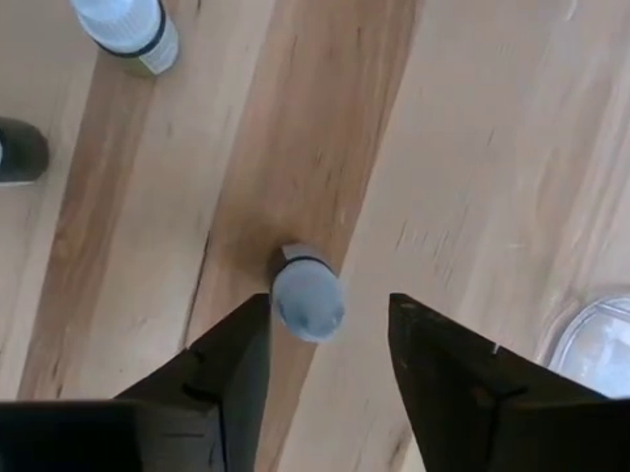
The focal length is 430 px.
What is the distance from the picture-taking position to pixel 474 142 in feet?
0.456

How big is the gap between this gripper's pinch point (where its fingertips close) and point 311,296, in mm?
11

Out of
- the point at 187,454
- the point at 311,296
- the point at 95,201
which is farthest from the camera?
the point at 95,201

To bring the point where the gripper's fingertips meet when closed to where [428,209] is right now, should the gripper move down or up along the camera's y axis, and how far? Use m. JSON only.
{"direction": "up", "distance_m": 0.027}

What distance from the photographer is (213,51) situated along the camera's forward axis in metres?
0.123

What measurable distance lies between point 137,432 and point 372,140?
0.114 meters

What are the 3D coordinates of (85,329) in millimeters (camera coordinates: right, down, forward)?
(-72, 29, 128)

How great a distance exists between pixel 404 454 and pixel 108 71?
159 millimetres

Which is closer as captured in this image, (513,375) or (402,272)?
(513,375)

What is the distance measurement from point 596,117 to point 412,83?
64mm

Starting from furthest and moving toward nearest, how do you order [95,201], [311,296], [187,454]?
[95,201] > [311,296] > [187,454]

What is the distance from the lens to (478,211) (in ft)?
0.469

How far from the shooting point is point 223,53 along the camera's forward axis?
0.123 metres

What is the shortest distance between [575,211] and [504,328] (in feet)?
0.153

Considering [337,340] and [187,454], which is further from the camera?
[337,340]

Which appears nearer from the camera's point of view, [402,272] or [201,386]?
[201,386]

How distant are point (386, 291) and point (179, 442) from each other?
4.14 inches

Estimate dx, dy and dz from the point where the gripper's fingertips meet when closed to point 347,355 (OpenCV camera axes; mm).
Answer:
(6, 22, 34)

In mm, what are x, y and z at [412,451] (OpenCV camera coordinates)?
(35, 77, 153)

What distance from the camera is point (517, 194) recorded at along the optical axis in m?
0.144

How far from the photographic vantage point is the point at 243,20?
123 millimetres

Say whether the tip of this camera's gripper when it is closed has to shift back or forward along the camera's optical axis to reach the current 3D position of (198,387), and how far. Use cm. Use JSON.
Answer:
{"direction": "back", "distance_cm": 4.9}

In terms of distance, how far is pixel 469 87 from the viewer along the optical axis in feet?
0.446

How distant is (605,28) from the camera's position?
0.460 ft

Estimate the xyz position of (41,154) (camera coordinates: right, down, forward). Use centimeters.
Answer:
(-7.7, -2.3, 11.6)

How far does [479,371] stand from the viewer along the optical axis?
67mm
